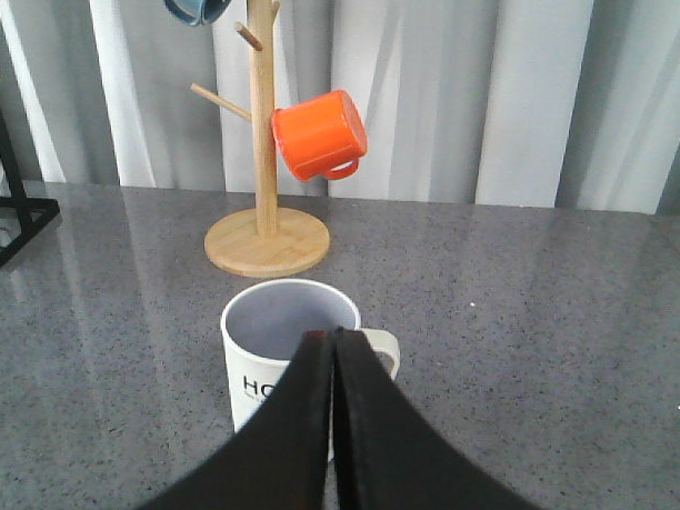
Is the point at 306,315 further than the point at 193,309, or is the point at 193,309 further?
the point at 193,309

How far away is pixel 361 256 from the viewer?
57.3 centimetres

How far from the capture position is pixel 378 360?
0.328 feet

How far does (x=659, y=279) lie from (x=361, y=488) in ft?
1.911

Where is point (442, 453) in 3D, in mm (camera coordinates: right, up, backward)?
(13, -25, -72)

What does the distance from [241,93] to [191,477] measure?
2.044 feet

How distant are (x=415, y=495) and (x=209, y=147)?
68.0 cm

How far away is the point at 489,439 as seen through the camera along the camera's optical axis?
15.01 inches

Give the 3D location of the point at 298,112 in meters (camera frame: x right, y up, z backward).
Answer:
(-0.038, 0.131, -0.498)

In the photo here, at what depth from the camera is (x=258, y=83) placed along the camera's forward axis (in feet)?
1.623

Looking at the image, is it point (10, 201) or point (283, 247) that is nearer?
point (283, 247)

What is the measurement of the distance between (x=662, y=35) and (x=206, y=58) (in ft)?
1.618

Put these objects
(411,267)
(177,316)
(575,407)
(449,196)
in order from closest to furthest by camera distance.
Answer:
(575,407)
(177,316)
(411,267)
(449,196)

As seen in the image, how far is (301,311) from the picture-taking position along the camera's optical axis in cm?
37.2

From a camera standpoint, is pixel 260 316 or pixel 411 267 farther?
pixel 411 267

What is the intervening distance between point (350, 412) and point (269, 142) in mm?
468

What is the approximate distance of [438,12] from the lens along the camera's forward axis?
0.571m

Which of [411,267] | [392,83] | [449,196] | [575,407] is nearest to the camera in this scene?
[575,407]

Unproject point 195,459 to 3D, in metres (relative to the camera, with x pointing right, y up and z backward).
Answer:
(-0.094, -0.132, -0.359)

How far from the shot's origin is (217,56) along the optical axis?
626 mm

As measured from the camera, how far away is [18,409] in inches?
15.28

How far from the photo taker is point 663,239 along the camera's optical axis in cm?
62.4
